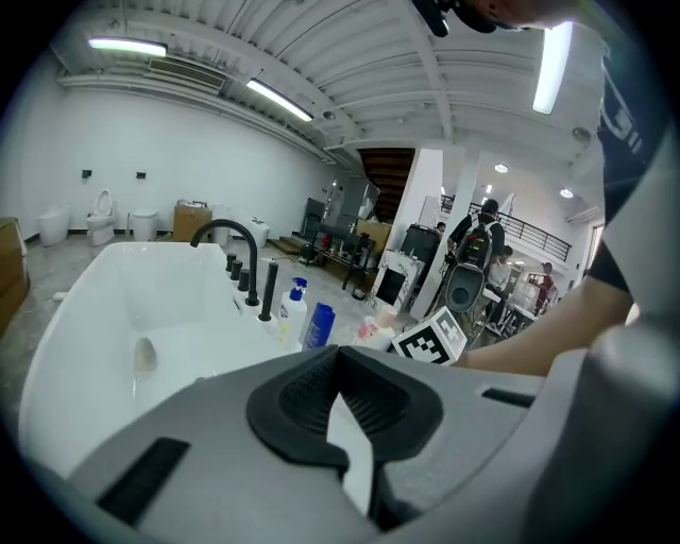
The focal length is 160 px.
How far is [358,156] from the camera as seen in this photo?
340.1 centimetres

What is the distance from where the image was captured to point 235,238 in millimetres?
3286

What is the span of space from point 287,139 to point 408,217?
3.191 meters

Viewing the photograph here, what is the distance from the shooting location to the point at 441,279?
1993 millimetres

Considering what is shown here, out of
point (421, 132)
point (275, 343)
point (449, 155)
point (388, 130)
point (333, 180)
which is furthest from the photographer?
point (333, 180)

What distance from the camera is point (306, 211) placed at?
14.065ft

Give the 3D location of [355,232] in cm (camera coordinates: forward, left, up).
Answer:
(287.7, -29.6, 67.5)

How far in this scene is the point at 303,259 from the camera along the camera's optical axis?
10.184 feet

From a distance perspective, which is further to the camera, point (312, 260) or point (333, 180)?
point (333, 180)

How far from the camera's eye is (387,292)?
81.71 inches

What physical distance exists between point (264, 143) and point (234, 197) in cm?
133.8

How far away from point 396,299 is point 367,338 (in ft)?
6.053

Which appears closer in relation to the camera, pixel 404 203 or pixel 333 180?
pixel 404 203

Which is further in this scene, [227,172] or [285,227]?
[285,227]

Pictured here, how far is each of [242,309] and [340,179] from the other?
531.6cm

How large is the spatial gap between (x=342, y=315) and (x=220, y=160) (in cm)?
353.7

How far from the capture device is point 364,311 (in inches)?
78.56

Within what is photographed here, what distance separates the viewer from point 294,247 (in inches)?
146.73

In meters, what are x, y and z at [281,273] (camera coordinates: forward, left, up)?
(2.349, 0.887, -0.073)

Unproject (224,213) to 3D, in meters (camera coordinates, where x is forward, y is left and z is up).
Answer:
(2.680, 2.271, 1.109)

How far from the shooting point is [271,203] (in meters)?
3.572

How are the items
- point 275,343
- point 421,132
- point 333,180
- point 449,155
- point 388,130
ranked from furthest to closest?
point 333,180 → point 449,155 → point 388,130 → point 421,132 → point 275,343

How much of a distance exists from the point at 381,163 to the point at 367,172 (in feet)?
1.980
